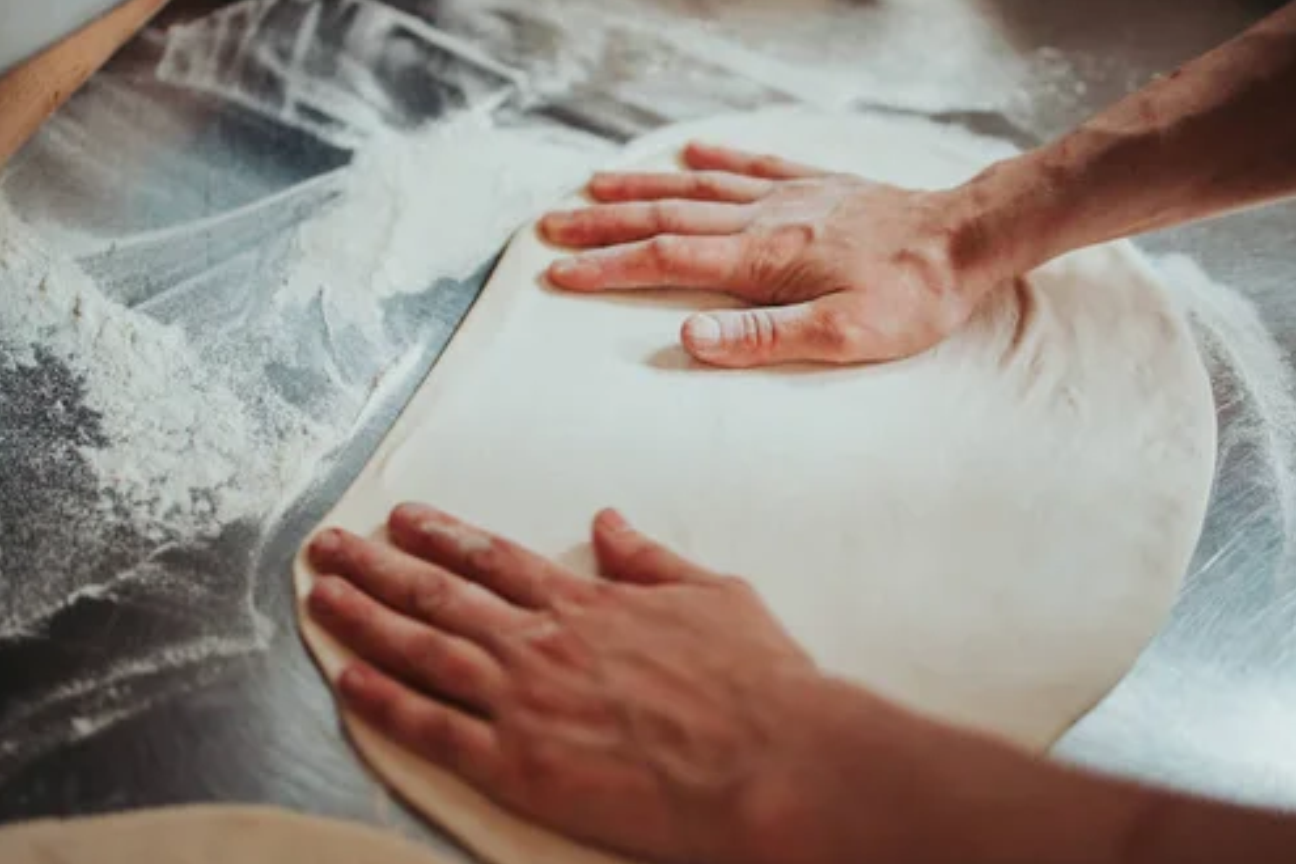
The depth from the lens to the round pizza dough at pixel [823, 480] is 76.5 centimetres.
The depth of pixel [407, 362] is 81.5 centimetres.
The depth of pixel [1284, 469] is 79.7 centimetres.
